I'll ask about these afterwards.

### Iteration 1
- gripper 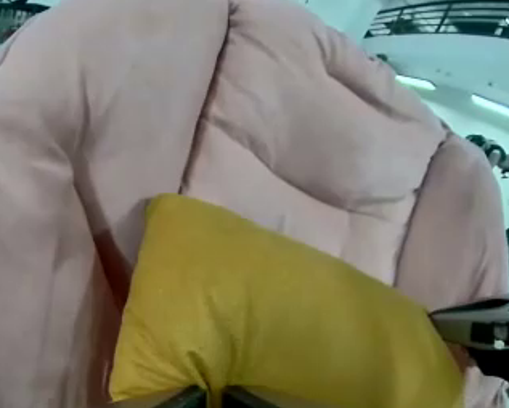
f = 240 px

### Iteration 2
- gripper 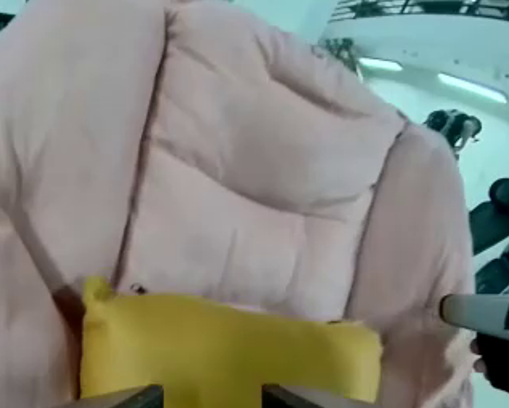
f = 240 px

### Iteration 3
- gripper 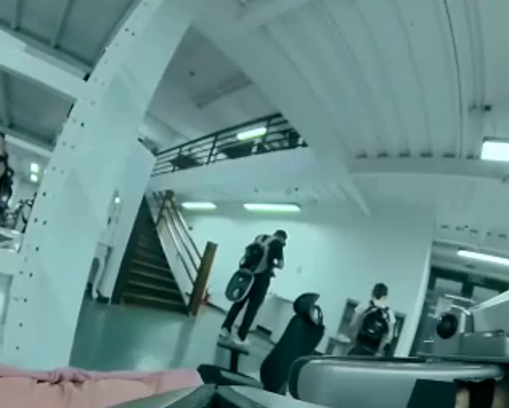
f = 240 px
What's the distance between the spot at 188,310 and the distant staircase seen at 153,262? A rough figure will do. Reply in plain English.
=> It comes to 100 cm.
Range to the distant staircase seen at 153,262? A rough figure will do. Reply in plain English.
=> Estimated at 360 cm.
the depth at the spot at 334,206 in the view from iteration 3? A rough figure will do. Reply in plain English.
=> The camera is 415 cm from the spot at 334,206 in the view from iteration 3.
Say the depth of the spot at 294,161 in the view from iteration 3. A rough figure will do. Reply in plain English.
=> Somewhere near 362 cm.
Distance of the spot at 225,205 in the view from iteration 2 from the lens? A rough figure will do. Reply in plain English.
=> 30 cm from the camera.
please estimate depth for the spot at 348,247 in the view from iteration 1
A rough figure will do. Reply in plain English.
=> That's 33 cm.
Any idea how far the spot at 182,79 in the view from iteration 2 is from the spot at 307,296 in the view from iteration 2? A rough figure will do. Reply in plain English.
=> Roughly 31 cm in a straight line.
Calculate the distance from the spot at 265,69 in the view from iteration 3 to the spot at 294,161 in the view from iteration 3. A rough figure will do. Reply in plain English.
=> Just about 180 cm.
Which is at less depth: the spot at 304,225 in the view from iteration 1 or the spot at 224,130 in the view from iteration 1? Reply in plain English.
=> The spot at 224,130 in the view from iteration 1 sits closer.
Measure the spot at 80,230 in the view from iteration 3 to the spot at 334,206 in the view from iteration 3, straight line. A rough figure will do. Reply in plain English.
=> Approximately 389 cm.
